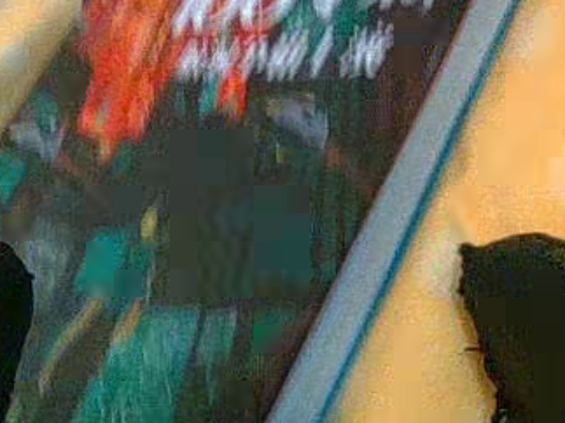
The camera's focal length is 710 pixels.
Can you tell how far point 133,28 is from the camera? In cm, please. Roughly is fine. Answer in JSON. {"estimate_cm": 20}
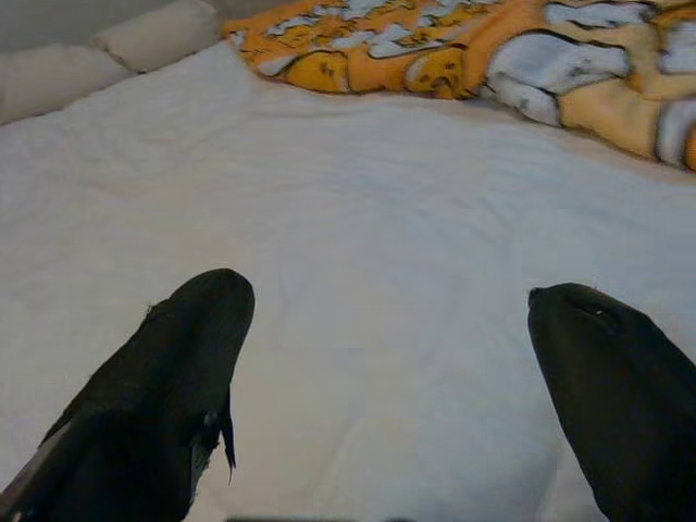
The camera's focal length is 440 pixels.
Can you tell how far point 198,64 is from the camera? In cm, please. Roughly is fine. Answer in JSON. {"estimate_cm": 99}
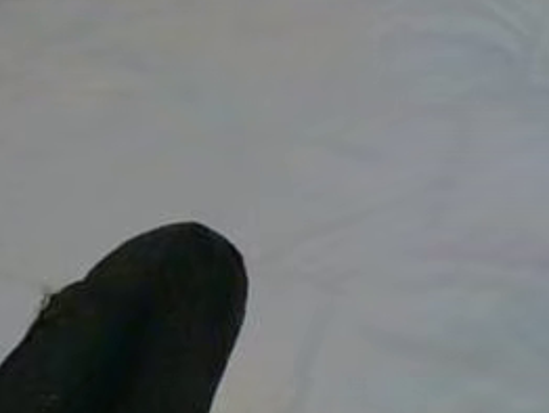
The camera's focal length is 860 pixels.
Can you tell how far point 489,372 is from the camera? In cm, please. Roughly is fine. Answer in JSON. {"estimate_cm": 32}
